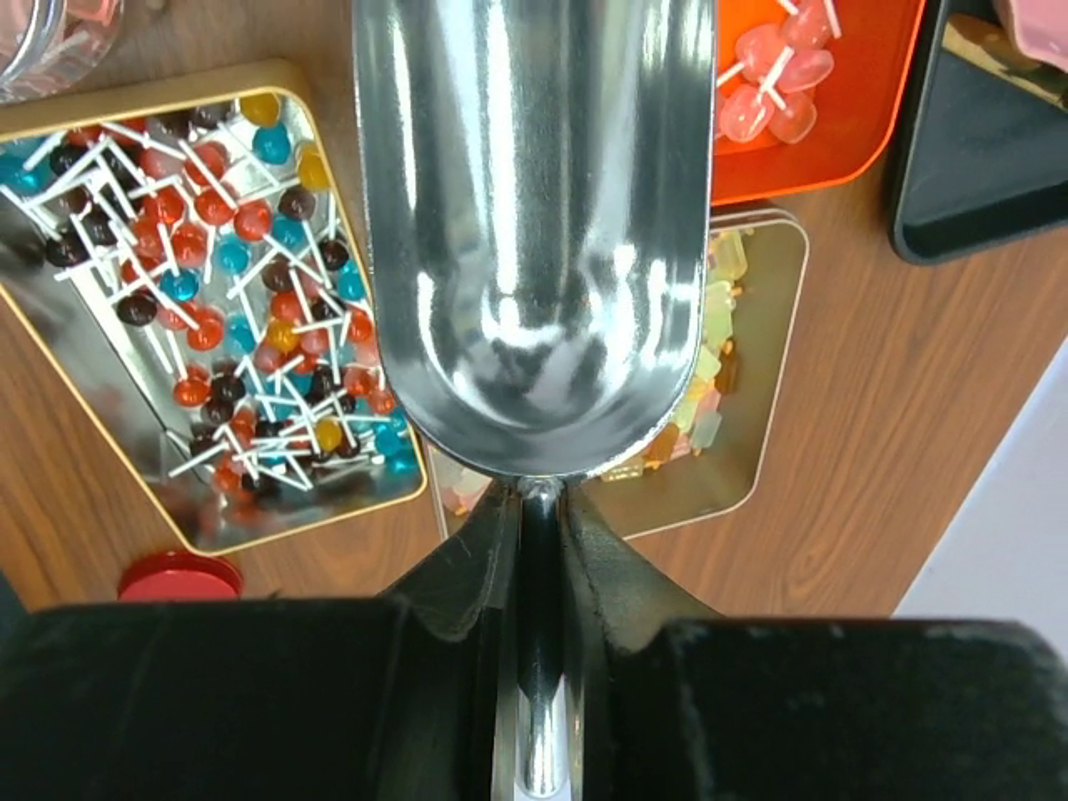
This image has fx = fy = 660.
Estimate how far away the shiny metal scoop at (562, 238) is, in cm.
11.6
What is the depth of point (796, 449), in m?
0.471
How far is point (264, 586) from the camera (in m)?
0.399
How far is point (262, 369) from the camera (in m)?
0.300
